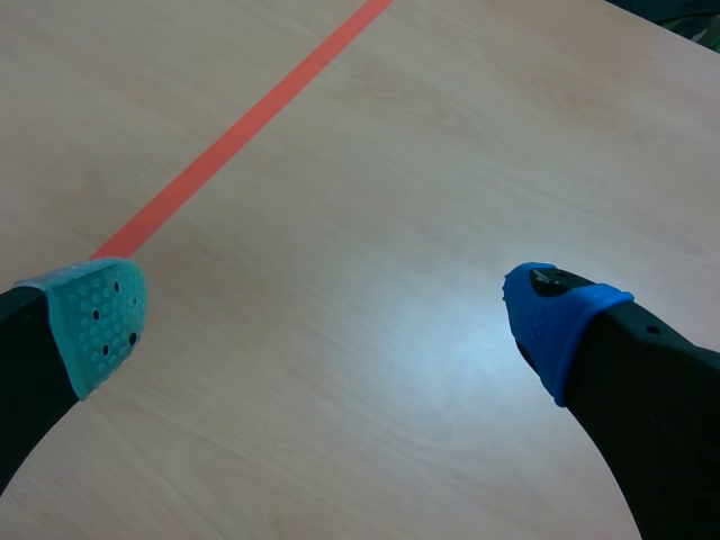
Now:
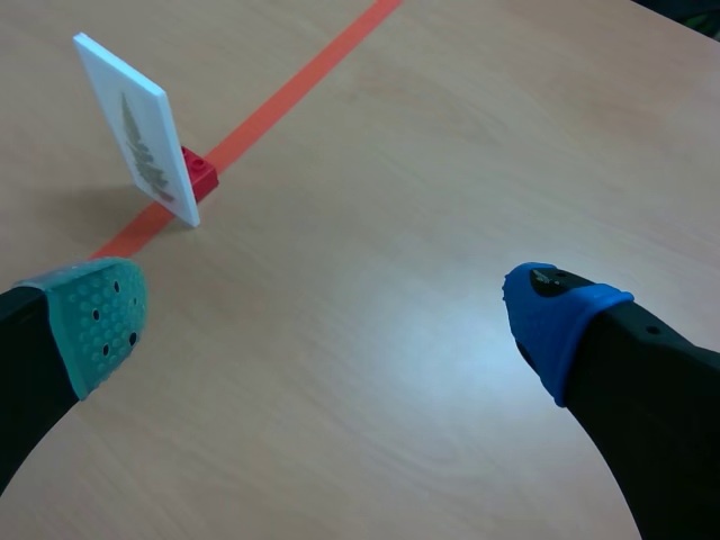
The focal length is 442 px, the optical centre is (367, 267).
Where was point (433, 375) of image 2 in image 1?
[428, 359]
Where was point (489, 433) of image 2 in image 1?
[483, 413]
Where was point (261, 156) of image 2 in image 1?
[258, 153]
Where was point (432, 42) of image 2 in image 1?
[420, 42]
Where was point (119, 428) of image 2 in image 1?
[127, 414]
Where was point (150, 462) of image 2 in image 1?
[158, 447]
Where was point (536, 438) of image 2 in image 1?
[526, 416]
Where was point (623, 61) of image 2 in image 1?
[603, 59]
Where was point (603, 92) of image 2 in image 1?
[584, 89]
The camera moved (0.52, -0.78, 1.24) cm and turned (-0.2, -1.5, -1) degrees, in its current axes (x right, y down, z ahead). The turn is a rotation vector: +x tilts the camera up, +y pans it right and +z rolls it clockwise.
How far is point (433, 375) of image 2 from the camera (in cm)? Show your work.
In image 1: (428, 359)
Lens distortion: small
Without the rotation = (428, 359) rotated by (0.2, 1.5, 1) degrees = (438, 359)
Parallax in y = 359 - 375 = -16 px
Pixels from centre = 359 - 267 = 92 px
Depth = (focal length * move down - pixels from centre * move ahead) / parallax = (442 * (-0.78) - 92 * 1.24) / (-16) = (-344.76 - 114.08) / (-16) = -458.84 / (-16) = 28.7 cm
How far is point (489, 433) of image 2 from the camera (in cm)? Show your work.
In image 1: (483, 413)
Lens distortion: small
Without the rotation = (483, 413) rotated by (0.2, 1.5, 1) degrees = (493, 414)
Parallax in y = 414 - 433 = -19 px
Pixels from centre = 414 - 267 = 147 px
Depth = (focal length * move down - pixels from centre * move ahead) / parallax = (442 * (-0.78) - 147 * 1.24) / (-19) = (-344.76 - 182.28) / (-19) = -527.04 / (-19) = 27.7 cm
